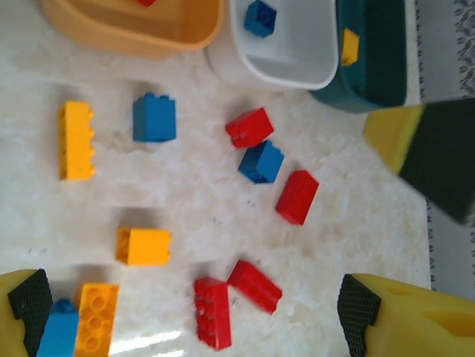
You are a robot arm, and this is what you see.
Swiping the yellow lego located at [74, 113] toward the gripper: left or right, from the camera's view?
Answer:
Right.
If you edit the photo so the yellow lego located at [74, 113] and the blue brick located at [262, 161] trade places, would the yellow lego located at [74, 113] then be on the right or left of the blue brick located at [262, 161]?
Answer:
Right.
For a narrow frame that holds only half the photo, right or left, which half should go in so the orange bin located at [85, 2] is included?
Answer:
Left.
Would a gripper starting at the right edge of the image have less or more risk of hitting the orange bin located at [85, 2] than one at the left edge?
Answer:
Less.
